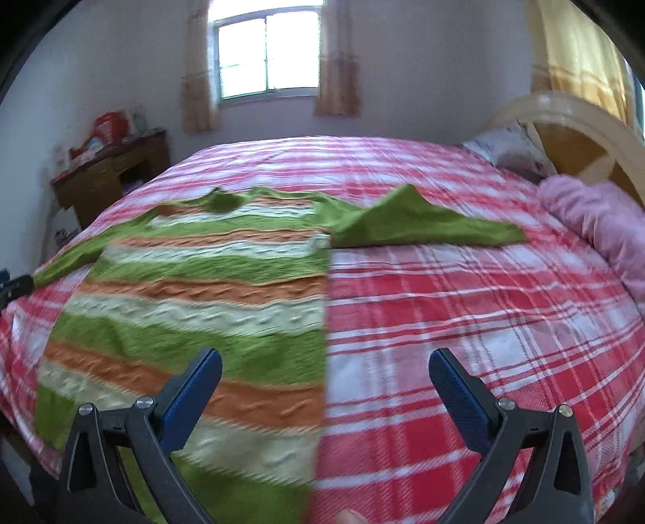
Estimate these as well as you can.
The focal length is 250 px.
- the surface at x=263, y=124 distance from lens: 76 in.
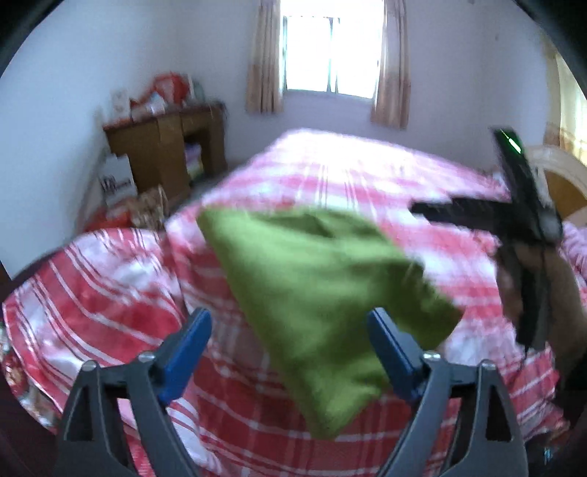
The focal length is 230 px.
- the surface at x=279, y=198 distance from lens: 20 in.
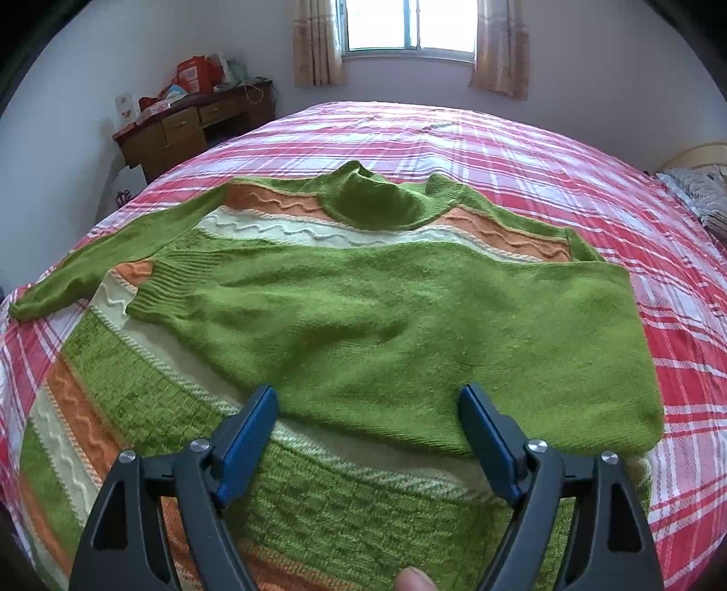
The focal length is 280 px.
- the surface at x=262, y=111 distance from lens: 66 in.
